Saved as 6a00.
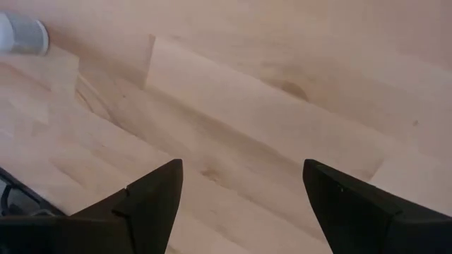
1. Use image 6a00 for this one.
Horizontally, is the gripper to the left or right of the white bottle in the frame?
right
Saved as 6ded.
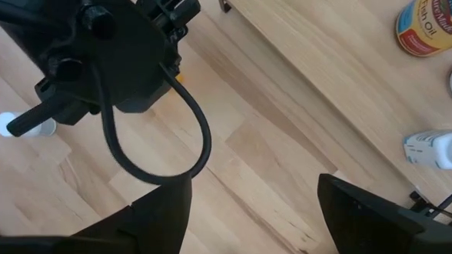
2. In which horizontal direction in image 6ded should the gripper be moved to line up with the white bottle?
right
